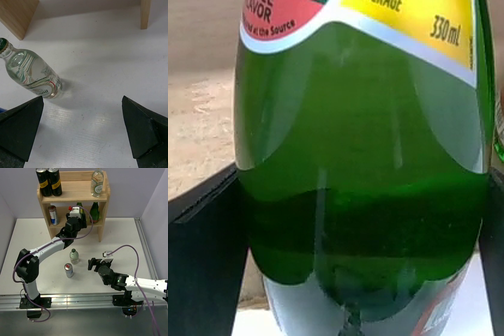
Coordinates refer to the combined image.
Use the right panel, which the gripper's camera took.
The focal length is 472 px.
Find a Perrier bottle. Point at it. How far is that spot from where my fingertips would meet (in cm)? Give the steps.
Where the fingertips would meet: pixel (368, 174), depth ≈ 14.9 cm
Perrier bottle: pixel (366, 128), depth ≈ 9.6 cm
Forward = object depth - fingertip depth = 9.6 - 14.9 = -5.3 cm
Right of the fingertips ≈ 0.2 cm
Down from the fingertips ≈ -1.5 cm
Distance = sqrt(forward^2 + right^2 + down^2) = sqrt((-5.3)^2 + 0.2^2 + (-1.5)^2) = 5.5 cm
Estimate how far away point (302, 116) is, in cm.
9.6
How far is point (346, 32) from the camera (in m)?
0.089
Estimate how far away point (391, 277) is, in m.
0.116
